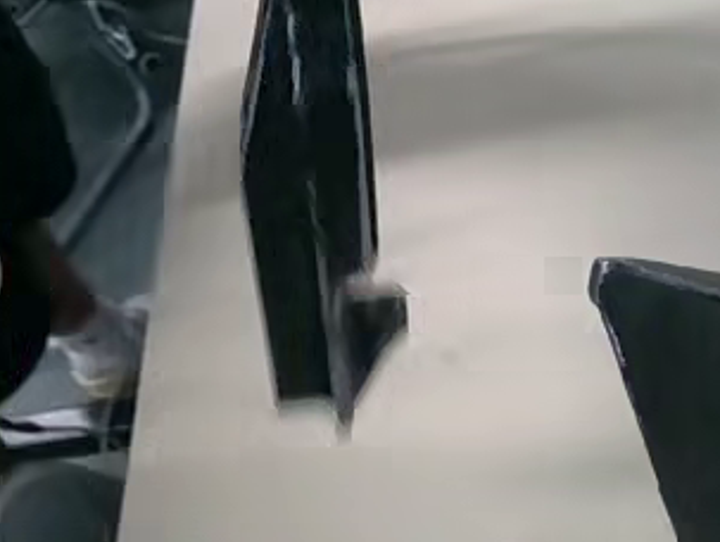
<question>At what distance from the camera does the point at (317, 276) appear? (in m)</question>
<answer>That's 0.11 m.</answer>
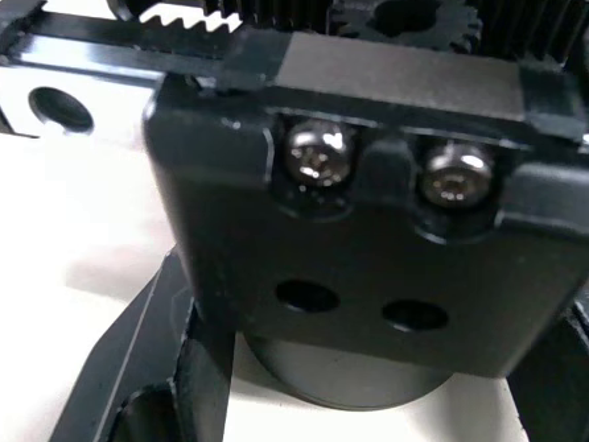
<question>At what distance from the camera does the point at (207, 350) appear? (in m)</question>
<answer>That's 0.07 m.</answer>
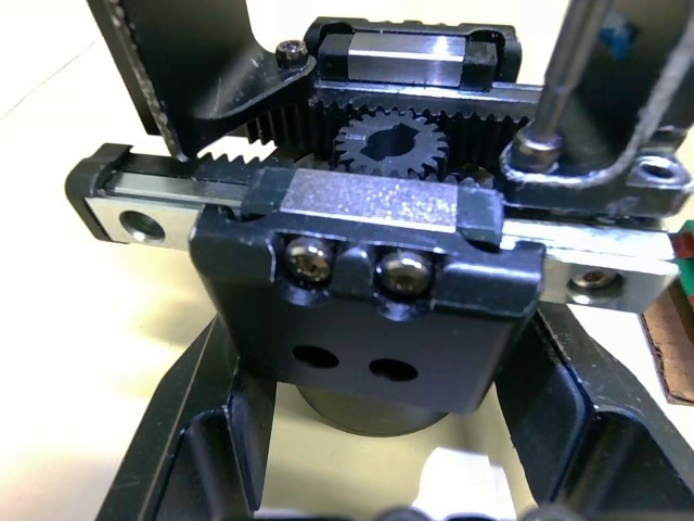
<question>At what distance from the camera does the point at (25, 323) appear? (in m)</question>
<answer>That's 0.11 m.</answer>
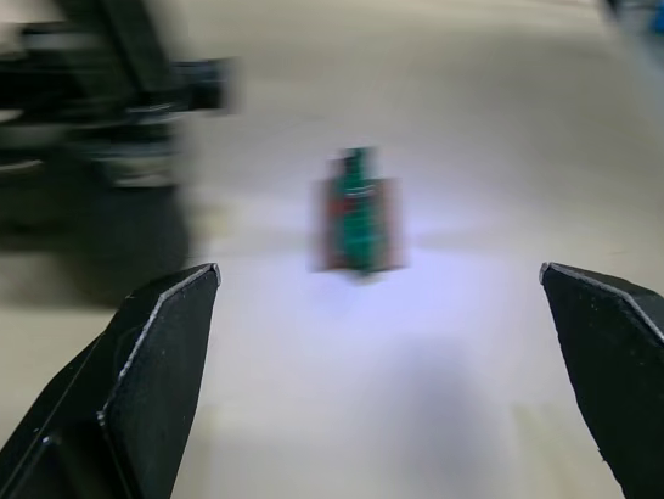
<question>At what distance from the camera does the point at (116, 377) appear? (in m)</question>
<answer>That's 0.06 m.</answer>
